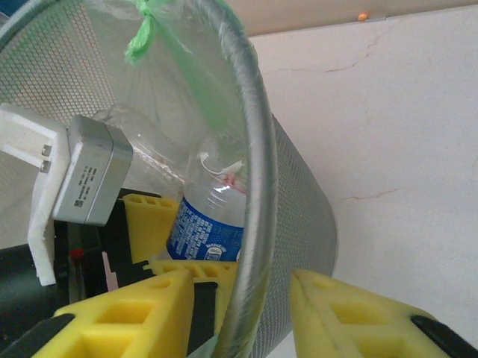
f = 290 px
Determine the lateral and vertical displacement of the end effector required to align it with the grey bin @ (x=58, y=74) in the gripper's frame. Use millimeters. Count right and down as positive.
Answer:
(-129, -46)
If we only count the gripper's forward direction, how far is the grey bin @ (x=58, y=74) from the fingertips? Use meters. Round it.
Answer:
0.15
